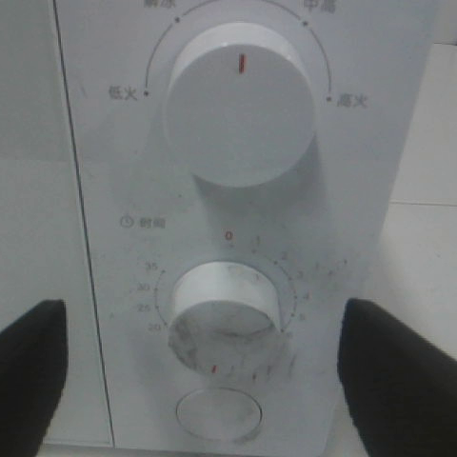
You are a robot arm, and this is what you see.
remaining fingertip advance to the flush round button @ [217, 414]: 2 inches
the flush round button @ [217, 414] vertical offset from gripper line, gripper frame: 3 inches down
